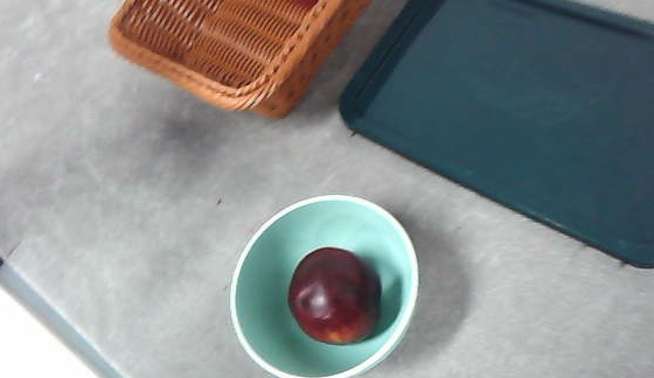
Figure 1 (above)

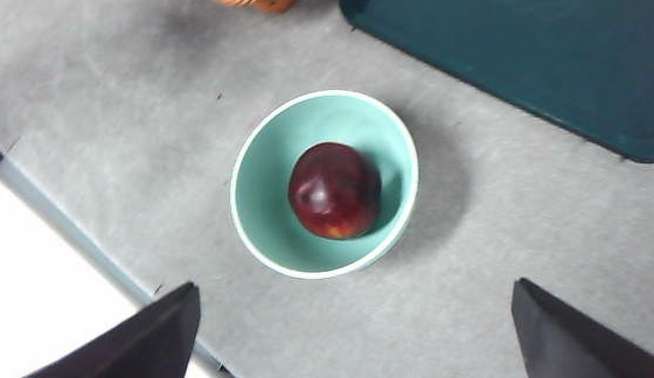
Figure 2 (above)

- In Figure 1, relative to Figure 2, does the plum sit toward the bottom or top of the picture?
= bottom
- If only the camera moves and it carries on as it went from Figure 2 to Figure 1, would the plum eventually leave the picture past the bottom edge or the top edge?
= the bottom edge
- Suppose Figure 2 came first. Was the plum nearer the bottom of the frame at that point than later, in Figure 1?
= no
